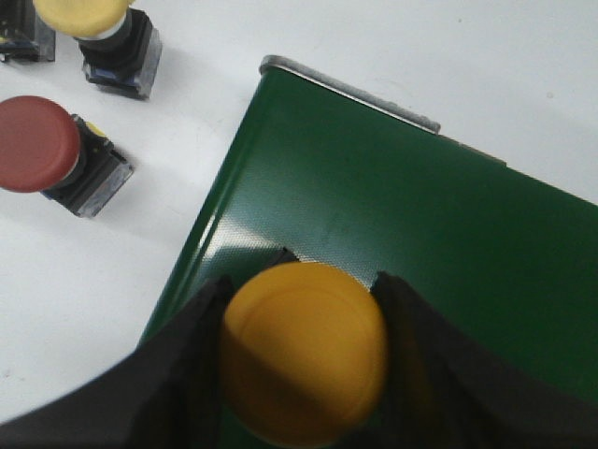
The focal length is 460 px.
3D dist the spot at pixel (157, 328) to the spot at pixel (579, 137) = 258 mm.
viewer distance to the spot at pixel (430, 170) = 193 mm.
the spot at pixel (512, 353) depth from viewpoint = 186 mm.
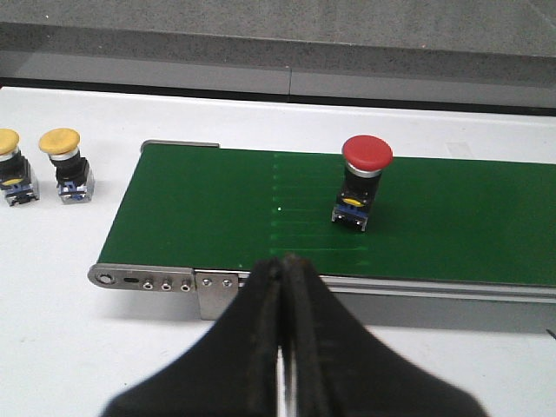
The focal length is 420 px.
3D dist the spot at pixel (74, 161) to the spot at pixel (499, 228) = 407 mm.
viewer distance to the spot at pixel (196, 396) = 61 mm.
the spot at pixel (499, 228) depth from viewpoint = 373 mm.
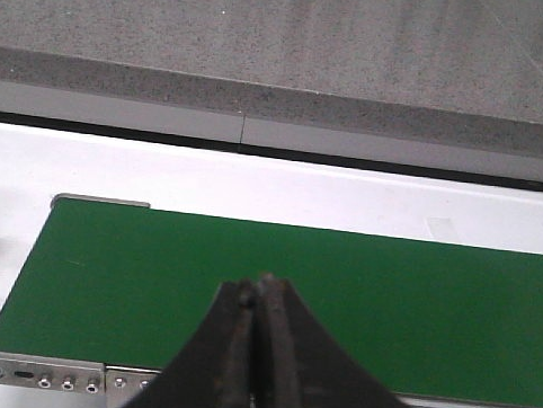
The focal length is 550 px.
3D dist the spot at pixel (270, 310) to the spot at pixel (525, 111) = 620 mm.
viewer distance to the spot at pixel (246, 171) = 630 mm.
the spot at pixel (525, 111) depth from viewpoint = 639 mm.
